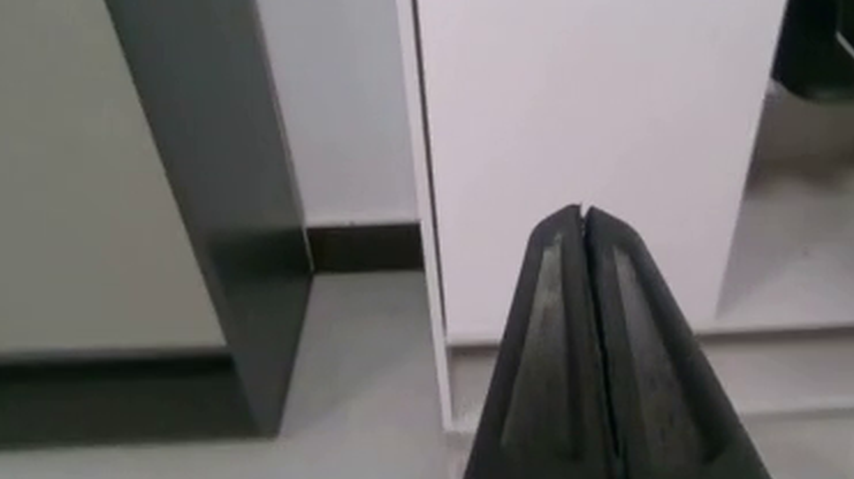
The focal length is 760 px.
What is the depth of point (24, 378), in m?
0.69
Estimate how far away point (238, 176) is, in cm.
62.1
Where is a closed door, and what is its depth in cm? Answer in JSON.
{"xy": [608, 49], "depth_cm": 45.7}
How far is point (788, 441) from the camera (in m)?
0.69
